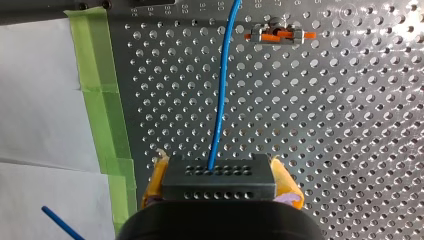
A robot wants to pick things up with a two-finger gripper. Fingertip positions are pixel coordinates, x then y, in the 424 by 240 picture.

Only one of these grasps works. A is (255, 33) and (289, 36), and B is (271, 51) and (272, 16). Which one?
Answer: B

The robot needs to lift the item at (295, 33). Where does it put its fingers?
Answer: [[275, 59], [280, 9]]

